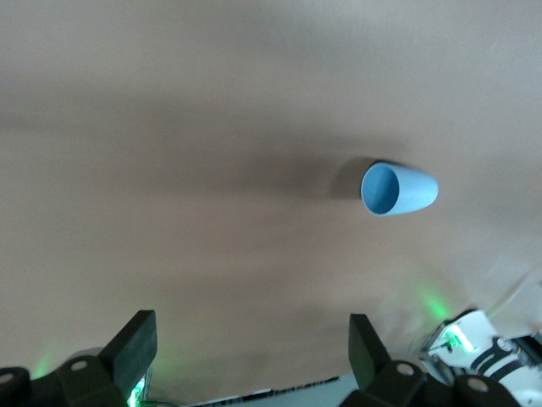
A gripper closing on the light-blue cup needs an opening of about 7.2 cm.
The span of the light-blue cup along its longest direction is 12.2 cm.
